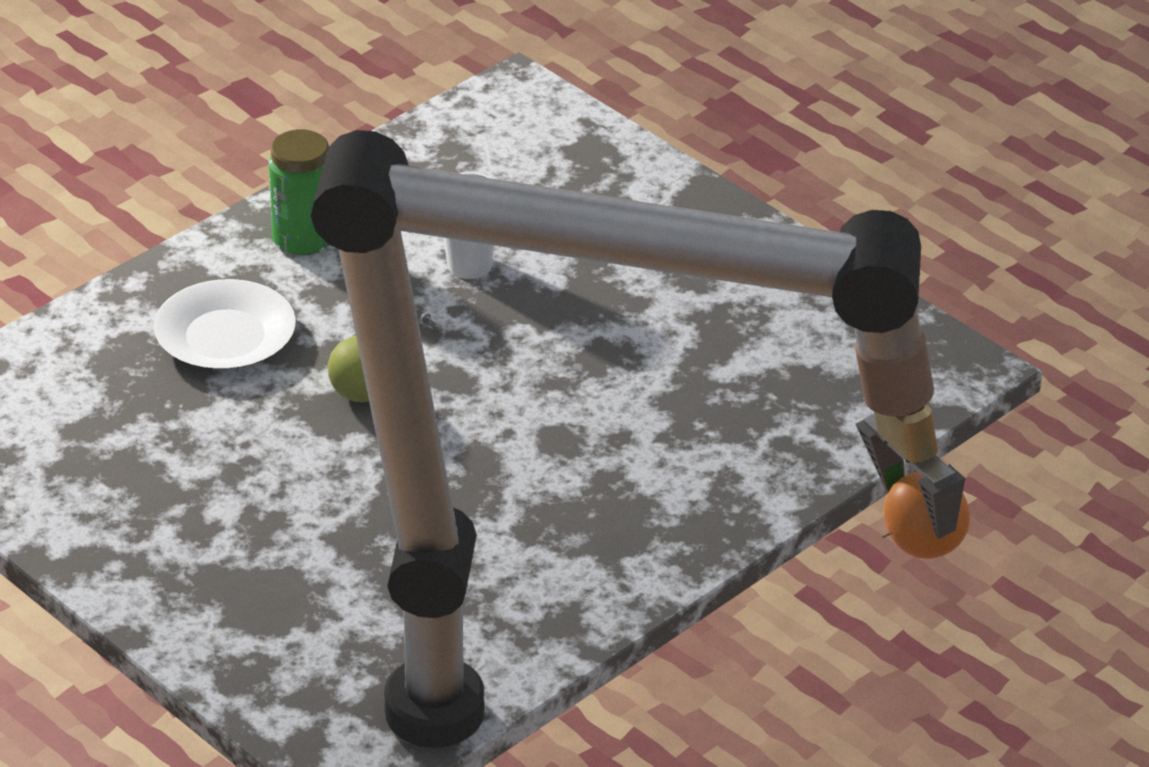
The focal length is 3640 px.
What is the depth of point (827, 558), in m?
4.805
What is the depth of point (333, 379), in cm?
360.8
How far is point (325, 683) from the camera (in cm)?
332.7
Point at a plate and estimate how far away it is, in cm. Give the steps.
Position in the image: (224, 323)
Edges: (154, 323), (294, 323)
Apparent size = 294 - 154 = 140 px
Actual size: about 14.2 cm
Distance from the camera = focal length * actual size / apparent size = 3640 * 14.2 / 140 = 369.2 cm
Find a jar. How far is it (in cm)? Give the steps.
Position in the image: (295, 189)
Edges: (298, 129), (299, 254)
Apparent size = sqrt((299 - 298)^2 + (254 - 129)^2) = 125 px
Actual size: about 13.2 cm
Distance from the camera = focal length * actual size / apparent size = 3640 * 13.2 / 125 = 384.4 cm
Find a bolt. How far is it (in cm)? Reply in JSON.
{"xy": [431, 322], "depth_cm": 372.0}
